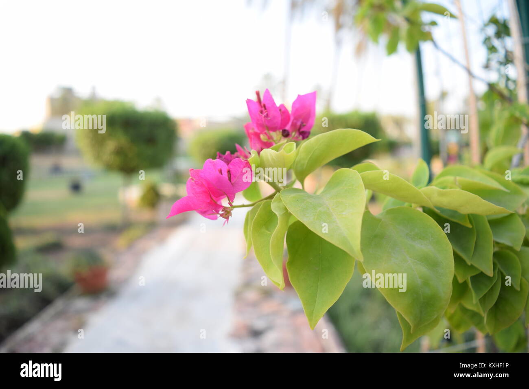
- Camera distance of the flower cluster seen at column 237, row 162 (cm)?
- 24.9 centimetres
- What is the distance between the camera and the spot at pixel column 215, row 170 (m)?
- 0.248 metres
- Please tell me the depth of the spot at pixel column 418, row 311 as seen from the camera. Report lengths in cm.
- 24.2 centimetres
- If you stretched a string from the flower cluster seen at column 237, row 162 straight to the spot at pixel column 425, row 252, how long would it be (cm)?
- 11.3 centimetres
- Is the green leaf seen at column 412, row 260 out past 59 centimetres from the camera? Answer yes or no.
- no
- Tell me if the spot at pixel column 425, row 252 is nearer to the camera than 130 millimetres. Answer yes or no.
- no
